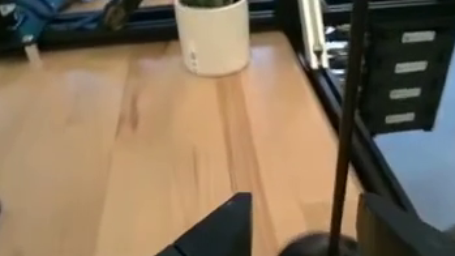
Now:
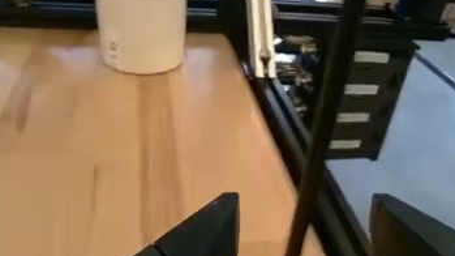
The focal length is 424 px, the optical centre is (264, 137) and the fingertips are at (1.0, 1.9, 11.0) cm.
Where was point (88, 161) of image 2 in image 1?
[187, 150]
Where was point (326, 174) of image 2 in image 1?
[373, 148]
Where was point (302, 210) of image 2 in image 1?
[339, 182]
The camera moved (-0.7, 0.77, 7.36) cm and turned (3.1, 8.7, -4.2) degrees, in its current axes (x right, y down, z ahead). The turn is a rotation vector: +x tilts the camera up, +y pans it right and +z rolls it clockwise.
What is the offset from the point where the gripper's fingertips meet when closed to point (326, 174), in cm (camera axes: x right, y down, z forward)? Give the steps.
Same point in image 1: (373, 148)
Lens distortion: small
With the camera's turn undone = (373, 148) rotated by (-3.1, -8.7, 4.2) degrees = (305, 176)
Shift in x = 305 - 326 = -21 px
Pixels from centre = 305 - 264 = 41 px
Depth = (focal length × move right - pixels from centre × move ahead) / shift = (424 × (-0.7) - 41 × 7.36) / (-21) = (-296.8 - 301.76) / (-21) = -598.56 / (-21) = 28.5 cm
Right of the camera = (x - centre x) × depth / focal length = (326 - 264) × 28.5 / 424 = 4.2 cm
Down from the camera = (y - centre y) × depth / focal length = (174 - 137) × 28.5 / 424 = 2.5 cm
From the fingertips = (right, down, depth) - fingertips = (4.2, 2.5, 28.5) - (1.0, 1.9, 11.0) = (3.2, 0.6, 17.5) cm
Between the fingers? no
